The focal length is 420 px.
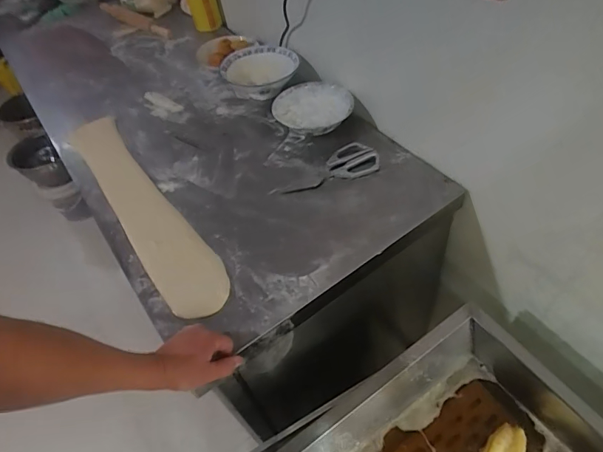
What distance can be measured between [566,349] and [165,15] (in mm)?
1384

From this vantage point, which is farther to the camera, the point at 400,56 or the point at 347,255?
the point at 400,56

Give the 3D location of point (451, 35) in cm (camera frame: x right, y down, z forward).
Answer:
(39.8, -50.8, 108.3)

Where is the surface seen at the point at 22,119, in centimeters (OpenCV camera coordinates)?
(-121.5, -46.9, 194.9)

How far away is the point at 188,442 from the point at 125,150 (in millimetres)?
994

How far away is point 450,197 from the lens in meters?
0.786

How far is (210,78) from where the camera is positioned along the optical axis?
3.434 ft

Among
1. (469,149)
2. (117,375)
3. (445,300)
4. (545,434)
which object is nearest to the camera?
(117,375)

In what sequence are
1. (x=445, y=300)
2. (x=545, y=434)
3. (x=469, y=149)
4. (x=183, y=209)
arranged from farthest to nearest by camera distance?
(x=469, y=149) → (x=445, y=300) → (x=183, y=209) → (x=545, y=434)

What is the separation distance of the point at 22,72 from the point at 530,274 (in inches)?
55.83

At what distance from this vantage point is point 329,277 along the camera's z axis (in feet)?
2.290

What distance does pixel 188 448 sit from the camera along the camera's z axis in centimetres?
141.6

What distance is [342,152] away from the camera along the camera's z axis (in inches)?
34.35

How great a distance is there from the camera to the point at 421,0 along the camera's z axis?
1.004 meters

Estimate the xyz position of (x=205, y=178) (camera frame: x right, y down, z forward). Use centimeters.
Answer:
(-19.5, -9.8, 87.6)

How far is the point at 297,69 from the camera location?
1.006 meters

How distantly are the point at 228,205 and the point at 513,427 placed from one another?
0.638 metres

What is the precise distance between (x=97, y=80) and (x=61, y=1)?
618 millimetres

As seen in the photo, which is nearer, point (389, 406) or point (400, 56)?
point (389, 406)

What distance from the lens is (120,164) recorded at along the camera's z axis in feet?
3.081

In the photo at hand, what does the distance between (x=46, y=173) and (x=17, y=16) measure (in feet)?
1.935

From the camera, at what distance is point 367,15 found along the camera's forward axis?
1.012 m
